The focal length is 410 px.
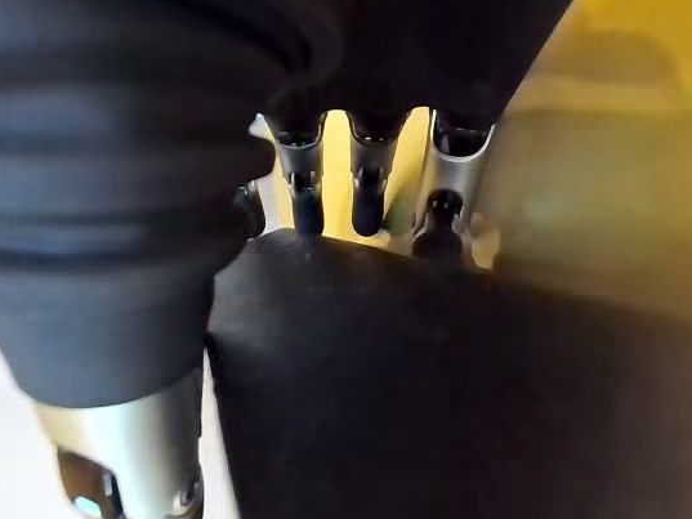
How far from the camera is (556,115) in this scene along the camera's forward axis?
123mm

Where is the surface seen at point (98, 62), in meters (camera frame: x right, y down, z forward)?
(-0.024, -0.019, 0.041)

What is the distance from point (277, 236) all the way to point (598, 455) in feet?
0.353

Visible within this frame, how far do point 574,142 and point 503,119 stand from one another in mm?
25

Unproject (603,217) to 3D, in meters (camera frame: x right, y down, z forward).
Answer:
(0.071, -0.012, 0.114)

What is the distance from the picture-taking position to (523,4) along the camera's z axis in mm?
66

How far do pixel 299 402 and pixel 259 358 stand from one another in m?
0.016

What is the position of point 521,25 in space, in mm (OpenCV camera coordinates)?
(29, -39, 71)

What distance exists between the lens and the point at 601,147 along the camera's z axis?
0.115m

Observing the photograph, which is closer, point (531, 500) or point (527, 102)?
point (531, 500)

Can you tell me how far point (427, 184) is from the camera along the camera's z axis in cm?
13.3

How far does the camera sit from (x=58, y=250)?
4.8cm

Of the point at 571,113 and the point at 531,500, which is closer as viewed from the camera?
the point at 531,500

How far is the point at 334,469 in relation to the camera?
0.069 metres

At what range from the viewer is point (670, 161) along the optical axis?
0.103 m

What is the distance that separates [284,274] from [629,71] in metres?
0.105

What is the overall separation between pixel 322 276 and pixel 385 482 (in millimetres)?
59

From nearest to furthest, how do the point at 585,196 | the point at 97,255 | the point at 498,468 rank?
1. the point at 97,255
2. the point at 498,468
3. the point at 585,196

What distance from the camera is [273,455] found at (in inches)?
2.82

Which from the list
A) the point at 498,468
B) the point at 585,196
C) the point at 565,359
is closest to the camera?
the point at 498,468

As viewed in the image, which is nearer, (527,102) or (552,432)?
(552,432)

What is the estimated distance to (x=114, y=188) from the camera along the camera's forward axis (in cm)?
4.6

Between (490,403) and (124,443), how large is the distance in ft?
0.225
